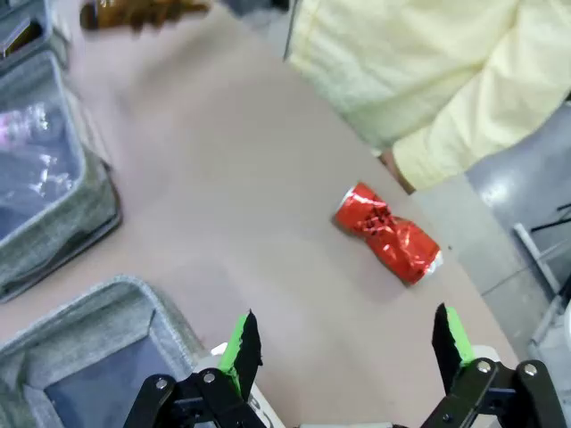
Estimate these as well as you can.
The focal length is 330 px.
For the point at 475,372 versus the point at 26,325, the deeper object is the point at 26,325.
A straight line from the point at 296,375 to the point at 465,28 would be 43.6cm long.
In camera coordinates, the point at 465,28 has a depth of 29.4cm.
